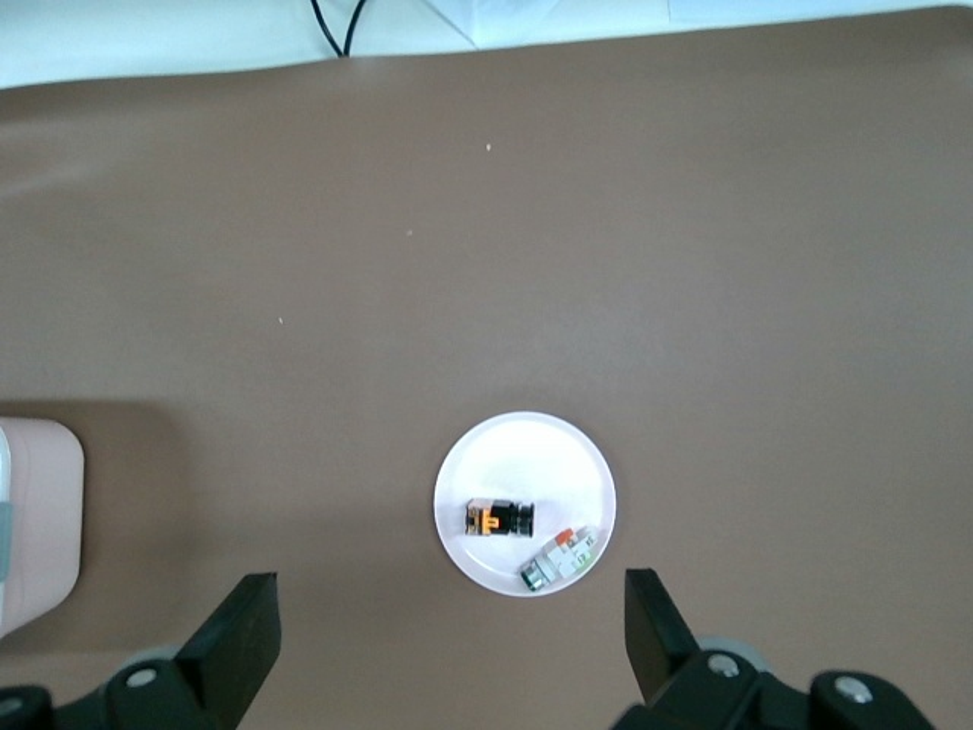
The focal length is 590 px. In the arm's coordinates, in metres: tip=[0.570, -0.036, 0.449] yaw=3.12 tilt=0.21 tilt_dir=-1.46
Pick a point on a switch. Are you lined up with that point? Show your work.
Switch: at (500, 517)
Where the gripper would land: (489, 465)
Error right in the picture ~ 0.012 m
Error up in the picture ~ -0.049 m
Picture right, in the arm's axes = (cos(yaw), sin(yaw)) = (cos(3.12), sin(3.12)) = (-1.000, 0.022)
Picture up, in the arm's axes = (-sin(yaw), cos(yaw)) = (-0.022, -1.000)
Move = error right * picture right + error up * picture up = 0.012 * (-1.000, 0.022) + (-0.049) * (-0.022, -1.000) = (-0.011, 0.049) m
New position = tip + move = (0.570, -0.036) + (-0.011, 0.049) = (0.559, 0.013) m
Distance to move = sqrt((-0.011)**2 + 0.049**2) = 0.050 m
Lined up (within 0.02 m)? 0.050 >= 0.02, so no
